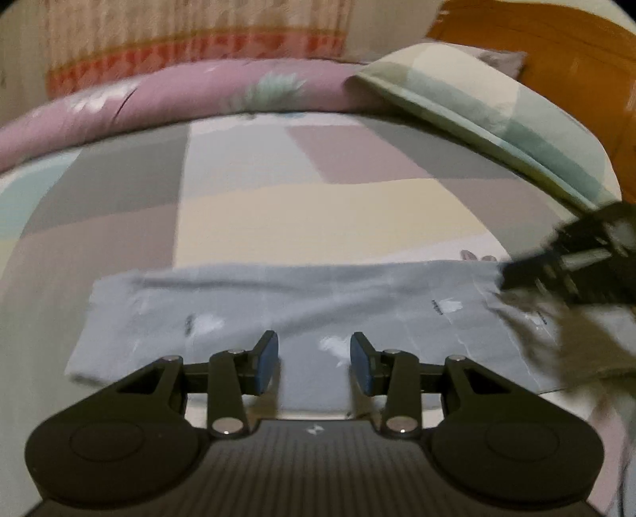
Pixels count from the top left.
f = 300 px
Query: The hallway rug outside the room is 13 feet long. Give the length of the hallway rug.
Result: 13 feet
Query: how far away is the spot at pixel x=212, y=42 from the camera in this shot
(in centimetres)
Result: 152.5 centimetres.
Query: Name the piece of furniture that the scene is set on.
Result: A bed
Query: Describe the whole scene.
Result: A grey-blue cloth lies spread on a bed covered with a sheet of large pastel checks. Behind it are a pinkish-purple rolled cover, a checked pillow, a brown headboard and a patterned curtain. A black two-fingered gripper is in the foreground, and another dark, blurry device reaches in from the right.
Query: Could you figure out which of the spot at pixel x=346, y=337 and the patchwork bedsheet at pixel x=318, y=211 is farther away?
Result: The patchwork bedsheet at pixel x=318, y=211.
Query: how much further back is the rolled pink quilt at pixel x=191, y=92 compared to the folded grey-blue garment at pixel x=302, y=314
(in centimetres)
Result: 27.5 centimetres.
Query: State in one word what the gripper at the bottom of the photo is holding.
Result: Nothing
